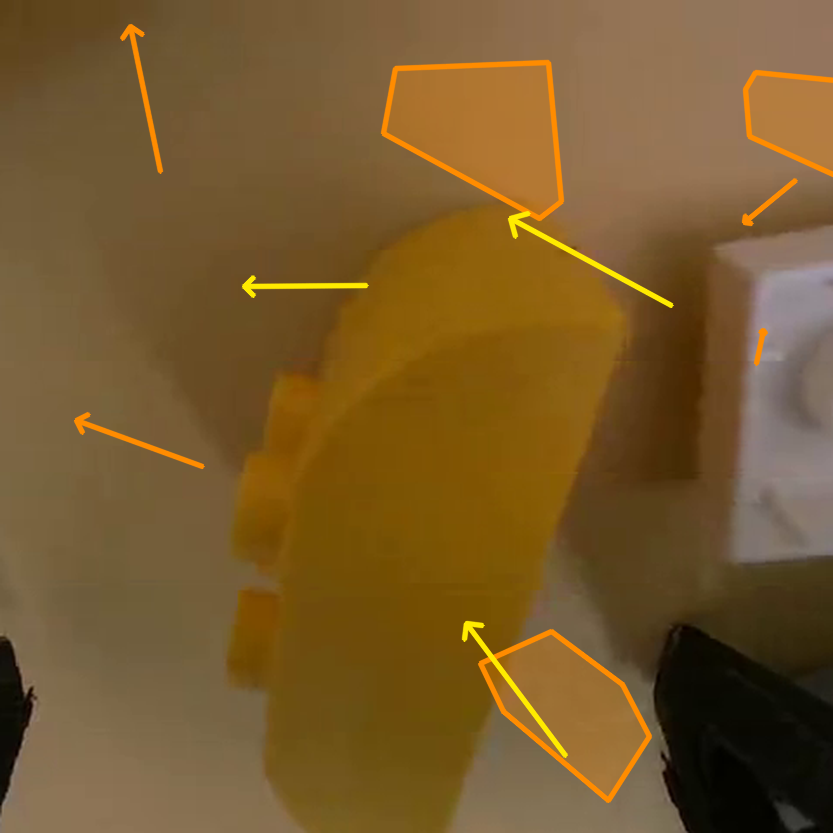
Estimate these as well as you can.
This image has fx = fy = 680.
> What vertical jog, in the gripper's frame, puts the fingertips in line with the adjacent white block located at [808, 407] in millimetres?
Estimate: 46 millimetres up.
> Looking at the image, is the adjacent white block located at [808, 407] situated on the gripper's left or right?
I'd say right.
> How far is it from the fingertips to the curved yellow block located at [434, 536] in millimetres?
approx 50 millimetres
